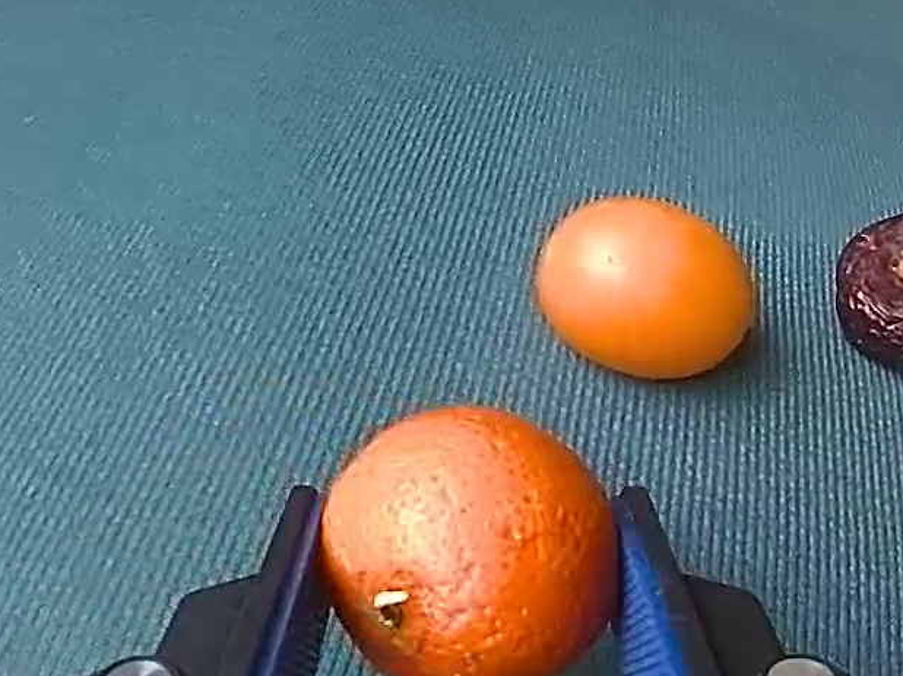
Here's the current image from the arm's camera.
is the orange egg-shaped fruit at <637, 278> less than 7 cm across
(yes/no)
Yes.
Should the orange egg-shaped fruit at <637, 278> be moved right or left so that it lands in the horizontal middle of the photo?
Left.
